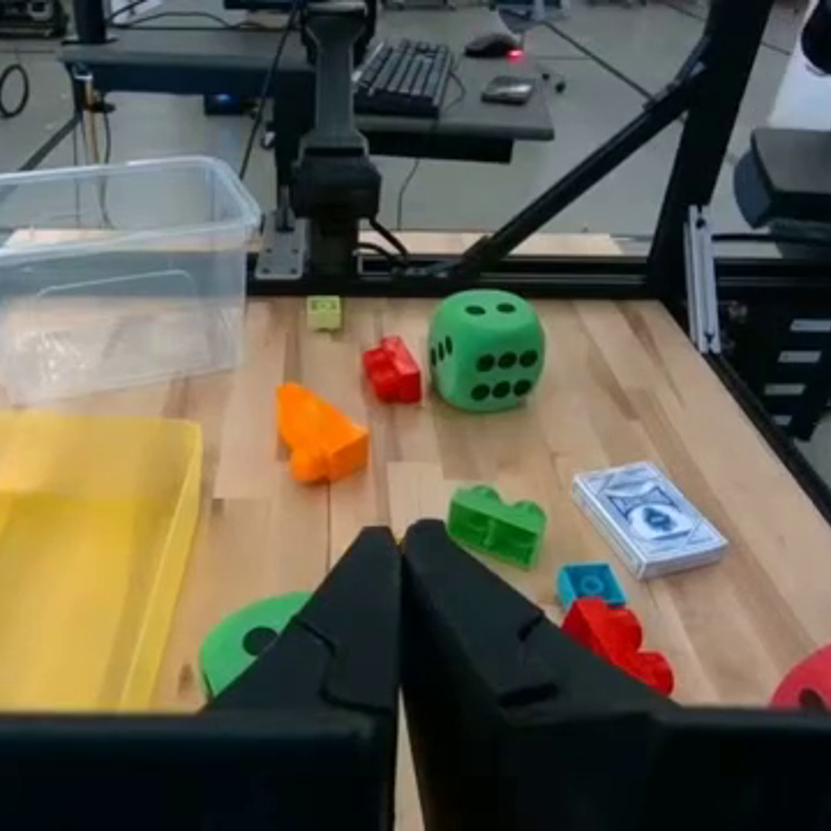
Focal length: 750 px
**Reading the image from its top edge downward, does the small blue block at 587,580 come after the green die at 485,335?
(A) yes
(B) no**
A

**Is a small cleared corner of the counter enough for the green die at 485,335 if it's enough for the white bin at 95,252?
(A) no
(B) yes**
B

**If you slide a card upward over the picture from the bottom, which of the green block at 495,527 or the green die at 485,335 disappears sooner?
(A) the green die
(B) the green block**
B

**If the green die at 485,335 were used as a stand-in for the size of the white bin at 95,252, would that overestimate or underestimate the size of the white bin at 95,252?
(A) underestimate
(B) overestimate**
A

